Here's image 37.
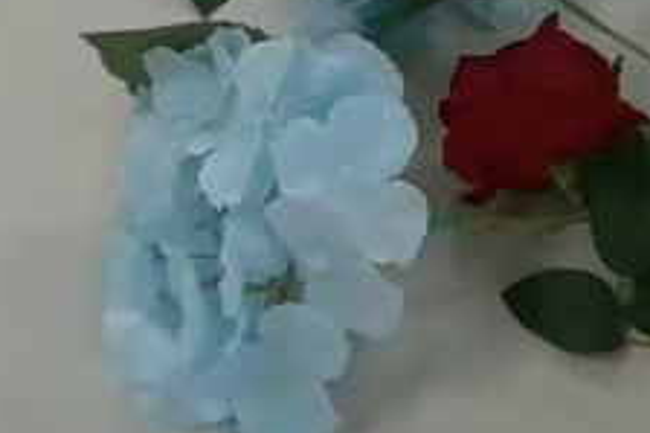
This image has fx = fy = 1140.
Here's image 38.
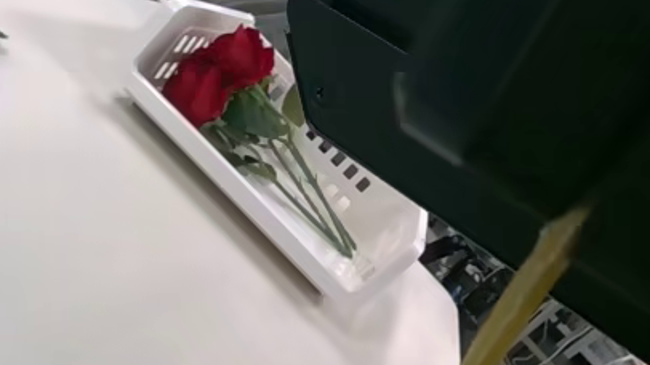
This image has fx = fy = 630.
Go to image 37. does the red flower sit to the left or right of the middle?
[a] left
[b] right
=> b
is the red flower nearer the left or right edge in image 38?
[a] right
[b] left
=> b
